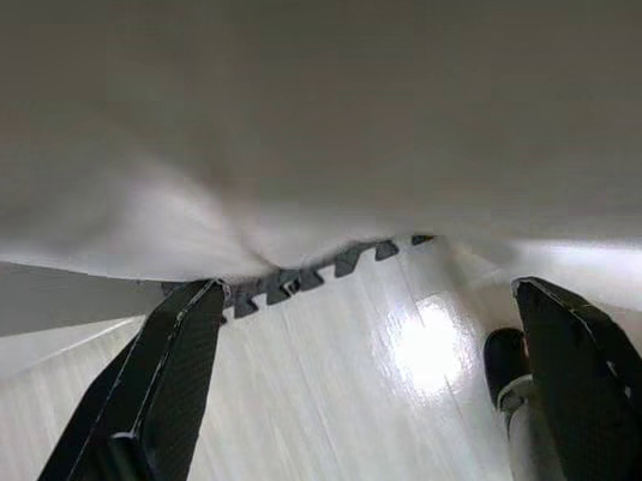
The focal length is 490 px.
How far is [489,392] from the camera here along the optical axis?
24.86 inches

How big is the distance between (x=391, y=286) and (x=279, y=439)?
278 millimetres

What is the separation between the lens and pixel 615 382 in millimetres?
72

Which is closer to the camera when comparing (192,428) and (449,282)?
(192,428)

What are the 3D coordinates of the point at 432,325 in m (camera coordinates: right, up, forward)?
(0.151, -0.115, 0.655)

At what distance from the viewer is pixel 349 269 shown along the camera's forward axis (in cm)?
70.2

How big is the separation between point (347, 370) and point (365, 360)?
0.03 meters

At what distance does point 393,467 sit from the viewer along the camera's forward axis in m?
0.67

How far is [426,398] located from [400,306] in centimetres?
12.8

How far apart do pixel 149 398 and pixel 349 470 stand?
68.0cm

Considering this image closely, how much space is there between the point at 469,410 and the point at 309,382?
0.22 metres

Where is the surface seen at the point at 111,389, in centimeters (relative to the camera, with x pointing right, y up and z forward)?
(-3.2, -2.3, 7.6)

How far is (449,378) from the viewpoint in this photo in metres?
0.65

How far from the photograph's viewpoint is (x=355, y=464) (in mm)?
678

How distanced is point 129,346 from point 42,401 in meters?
0.92

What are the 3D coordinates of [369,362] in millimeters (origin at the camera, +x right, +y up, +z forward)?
(67, -170, 678)

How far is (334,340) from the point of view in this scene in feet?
2.28

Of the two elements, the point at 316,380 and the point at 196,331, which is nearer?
the point at 196,331

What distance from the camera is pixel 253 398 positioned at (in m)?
0.73

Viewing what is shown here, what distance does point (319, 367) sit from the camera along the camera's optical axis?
700 millimetres

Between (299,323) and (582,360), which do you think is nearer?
(582,360)
